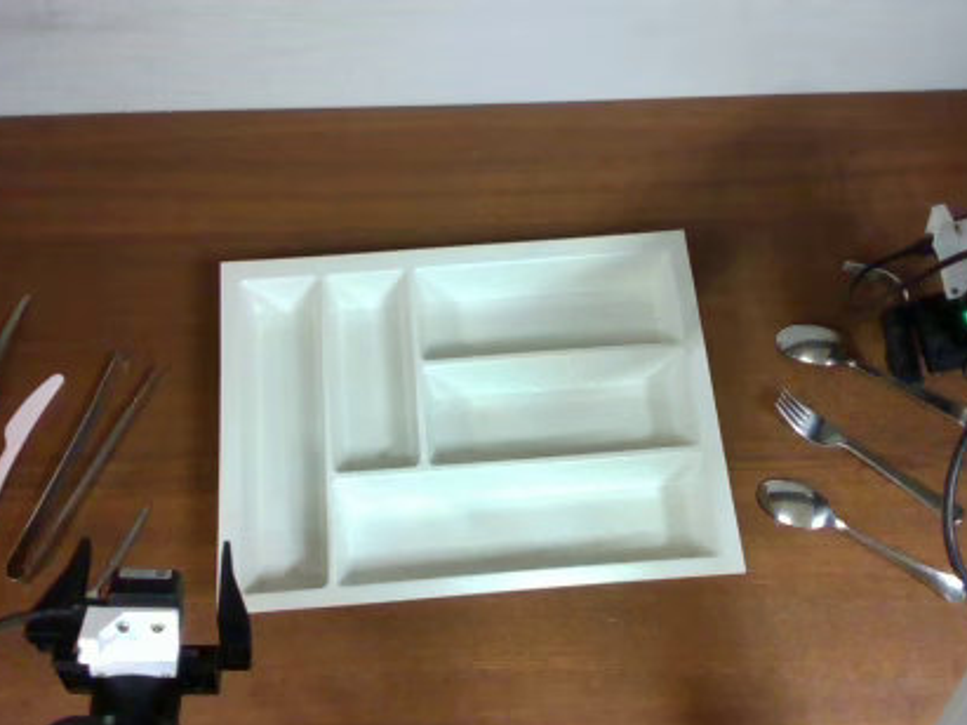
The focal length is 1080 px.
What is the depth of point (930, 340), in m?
0.869
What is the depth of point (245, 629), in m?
0.723
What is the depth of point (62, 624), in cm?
69.4
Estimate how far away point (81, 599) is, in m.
0.753
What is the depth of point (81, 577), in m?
0.755
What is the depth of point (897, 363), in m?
0.894
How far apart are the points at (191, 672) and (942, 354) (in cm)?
62.5
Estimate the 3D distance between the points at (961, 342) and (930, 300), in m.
0.042
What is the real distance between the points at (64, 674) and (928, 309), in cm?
70.8
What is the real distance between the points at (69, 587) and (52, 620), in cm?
2.9
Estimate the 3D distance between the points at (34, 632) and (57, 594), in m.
0.030
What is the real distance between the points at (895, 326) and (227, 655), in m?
0.594
